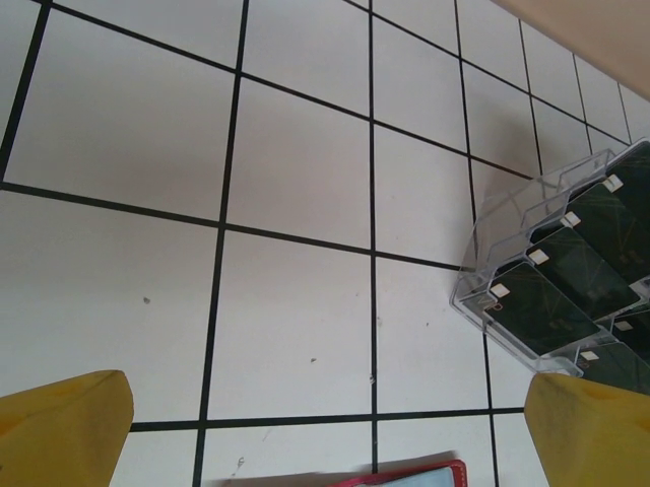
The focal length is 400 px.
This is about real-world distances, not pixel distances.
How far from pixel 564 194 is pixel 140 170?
10.21 inches

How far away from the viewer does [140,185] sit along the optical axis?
0.202m

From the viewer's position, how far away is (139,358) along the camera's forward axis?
0.603ft

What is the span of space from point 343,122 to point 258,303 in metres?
0.141

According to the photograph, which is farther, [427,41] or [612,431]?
[427,41]

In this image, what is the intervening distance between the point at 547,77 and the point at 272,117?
35.0cm

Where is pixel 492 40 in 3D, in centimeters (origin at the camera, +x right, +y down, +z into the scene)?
(16.9, -20.6, 39.9)

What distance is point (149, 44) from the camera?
22.3 centimetres

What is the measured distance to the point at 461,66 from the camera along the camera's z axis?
363 millimetres

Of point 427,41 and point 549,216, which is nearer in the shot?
point 549,216

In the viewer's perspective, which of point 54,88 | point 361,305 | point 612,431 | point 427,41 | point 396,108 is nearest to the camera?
point 612,431

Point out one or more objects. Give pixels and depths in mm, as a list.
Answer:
- rack (559, 283): 273 mm

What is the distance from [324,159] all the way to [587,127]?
0.365 meters

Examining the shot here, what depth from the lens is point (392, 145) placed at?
29.5 cm

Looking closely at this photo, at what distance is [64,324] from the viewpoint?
17.3 cm

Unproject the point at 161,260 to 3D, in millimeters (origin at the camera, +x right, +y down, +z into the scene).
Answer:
(-80, 7, 199)

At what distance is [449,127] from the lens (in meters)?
0.333

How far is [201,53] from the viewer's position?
0.237 metres
